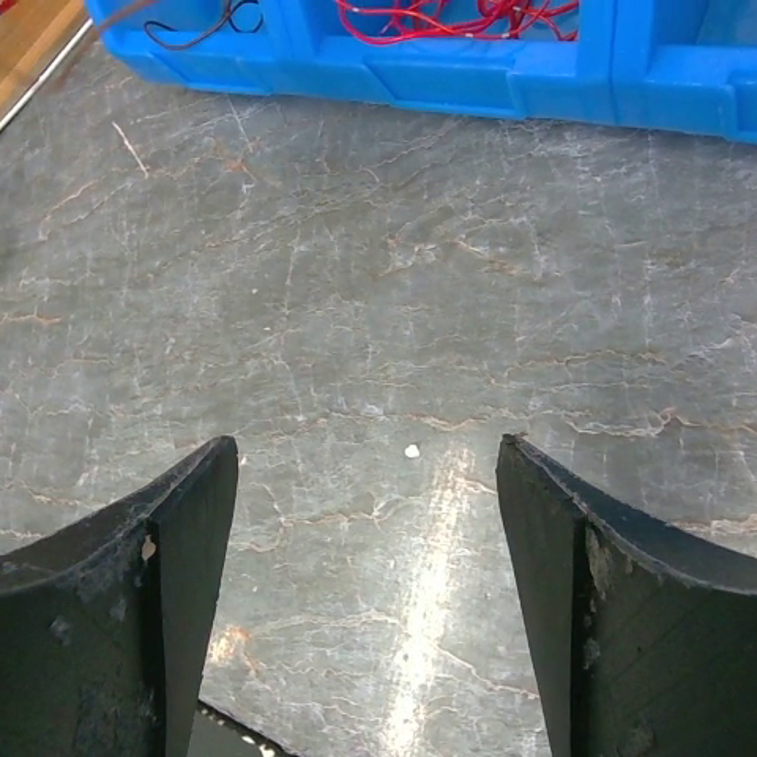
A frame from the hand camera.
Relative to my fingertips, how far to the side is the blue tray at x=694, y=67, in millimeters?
114 millimeters to the right
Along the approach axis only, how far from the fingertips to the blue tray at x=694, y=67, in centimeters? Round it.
13 centimeters
